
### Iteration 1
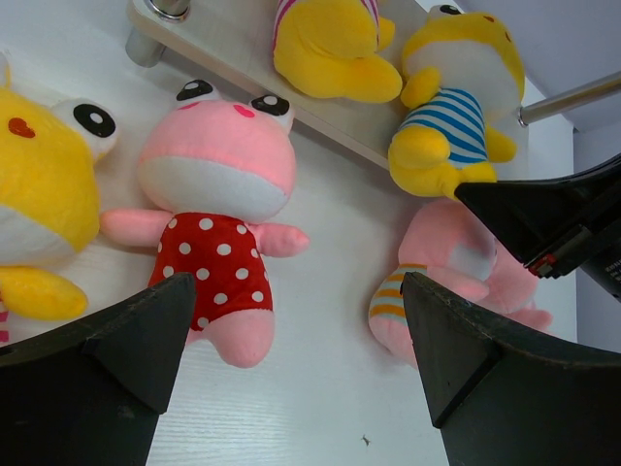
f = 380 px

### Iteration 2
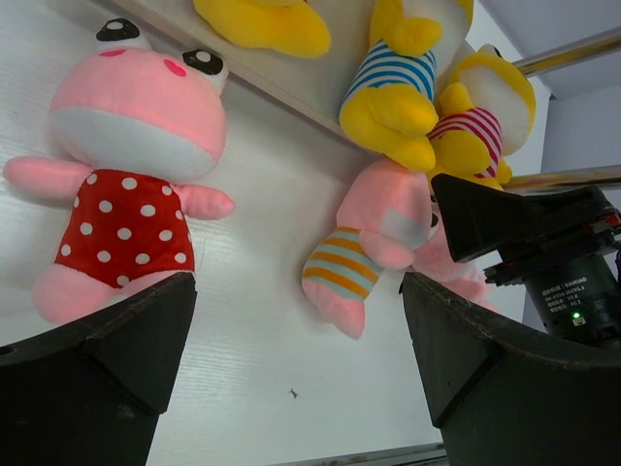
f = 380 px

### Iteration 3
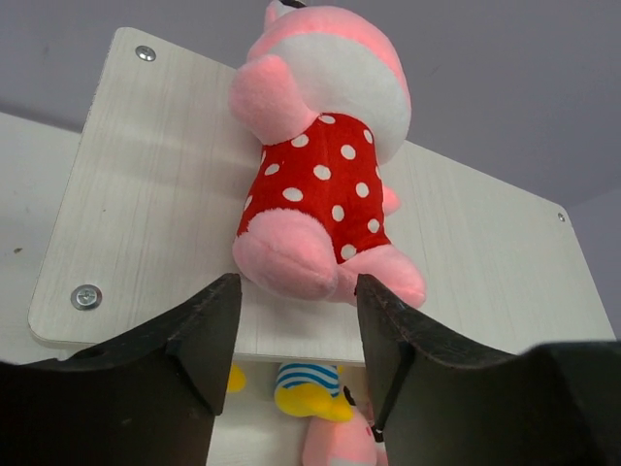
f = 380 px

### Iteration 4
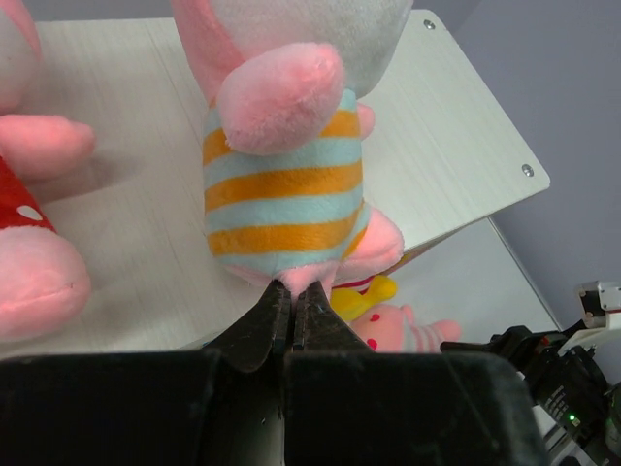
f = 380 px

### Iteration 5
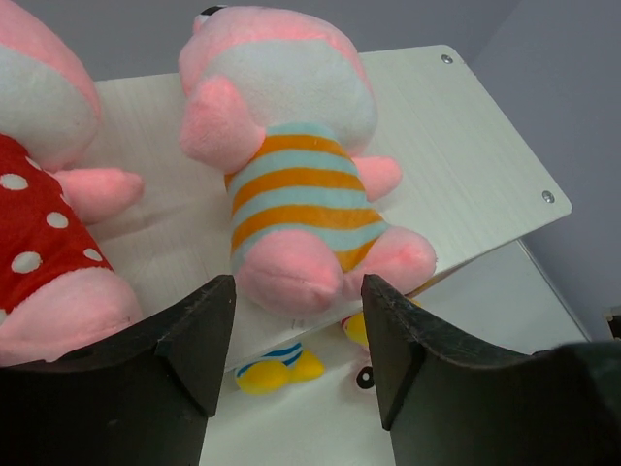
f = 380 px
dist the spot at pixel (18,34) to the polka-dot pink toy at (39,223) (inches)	2.9
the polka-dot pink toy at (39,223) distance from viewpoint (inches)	5.4
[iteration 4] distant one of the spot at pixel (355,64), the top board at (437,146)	top board at (437,146)
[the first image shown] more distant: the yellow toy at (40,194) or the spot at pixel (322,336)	spot at pixel (322,336)
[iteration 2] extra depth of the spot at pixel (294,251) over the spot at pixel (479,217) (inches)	4.1
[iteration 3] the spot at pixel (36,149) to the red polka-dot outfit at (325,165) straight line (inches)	20.6
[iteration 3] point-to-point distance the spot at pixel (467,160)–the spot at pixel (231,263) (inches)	22.9
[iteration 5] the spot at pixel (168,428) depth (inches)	3.1
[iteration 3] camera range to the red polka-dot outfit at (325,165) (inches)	7.0
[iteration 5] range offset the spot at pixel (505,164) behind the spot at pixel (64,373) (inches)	10.5
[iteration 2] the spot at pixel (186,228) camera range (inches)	10.4
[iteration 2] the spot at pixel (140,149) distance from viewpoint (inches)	8.7
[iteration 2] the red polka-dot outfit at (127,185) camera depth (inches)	9.2
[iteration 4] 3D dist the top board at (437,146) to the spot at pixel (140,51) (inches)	8.2
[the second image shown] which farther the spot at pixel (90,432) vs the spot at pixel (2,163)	spot at pixel (2,163)
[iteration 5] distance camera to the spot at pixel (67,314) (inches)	4.8
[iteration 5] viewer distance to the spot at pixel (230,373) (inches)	19.9
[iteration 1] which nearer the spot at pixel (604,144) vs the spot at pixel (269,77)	spot at pixel (269,77)
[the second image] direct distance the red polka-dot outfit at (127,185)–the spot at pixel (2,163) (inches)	3.6
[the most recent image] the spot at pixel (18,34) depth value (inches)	5.7
